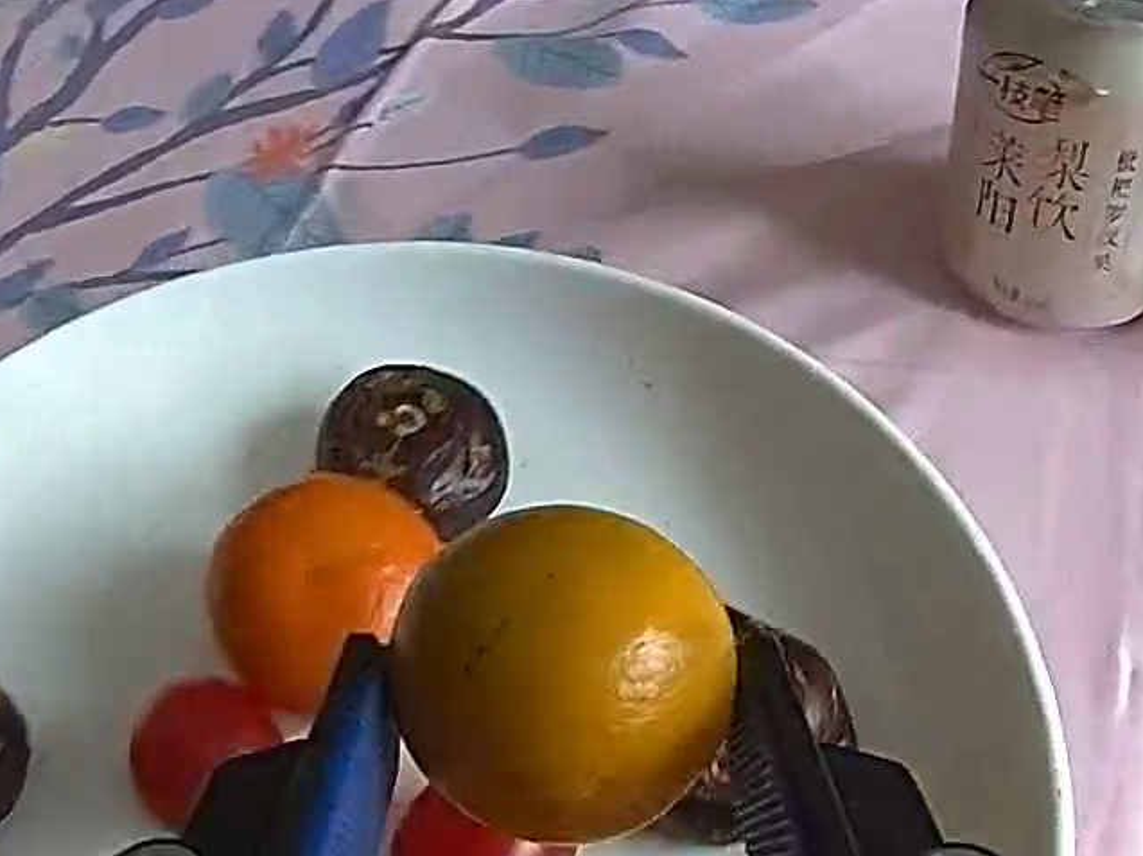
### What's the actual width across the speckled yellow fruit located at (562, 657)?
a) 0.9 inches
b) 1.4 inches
b)

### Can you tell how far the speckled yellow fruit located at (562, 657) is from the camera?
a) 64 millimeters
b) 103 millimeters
b)

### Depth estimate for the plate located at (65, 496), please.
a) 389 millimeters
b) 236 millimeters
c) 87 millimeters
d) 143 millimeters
b)

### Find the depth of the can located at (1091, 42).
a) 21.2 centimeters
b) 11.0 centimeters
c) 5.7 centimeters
a)

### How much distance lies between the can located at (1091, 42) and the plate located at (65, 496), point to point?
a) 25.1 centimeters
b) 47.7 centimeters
a)

